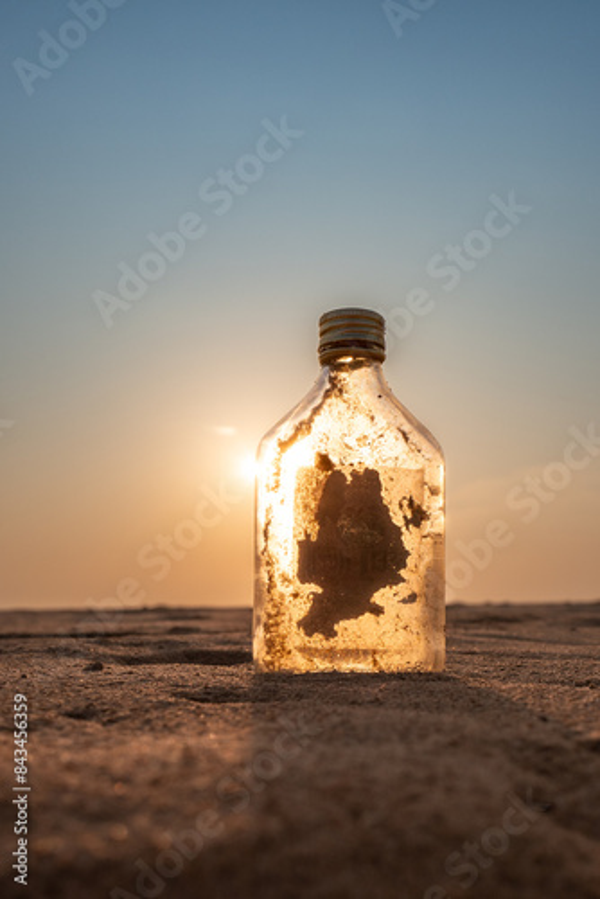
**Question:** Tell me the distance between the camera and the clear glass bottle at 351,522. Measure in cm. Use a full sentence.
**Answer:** The scene depth at the clear glass bottle at 351,522 is 45.3 cm.

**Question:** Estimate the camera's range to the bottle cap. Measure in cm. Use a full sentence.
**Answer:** Relative to the camera, the bottle cap sits at a depth of 47.9 cm.

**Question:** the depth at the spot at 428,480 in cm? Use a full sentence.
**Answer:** From the lens, the spot at 428,480 is about 47.3 cm away.

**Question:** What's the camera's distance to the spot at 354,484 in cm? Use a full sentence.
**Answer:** In camera coordinates, the spot at 354,484 has a depth of 45.8 cm.

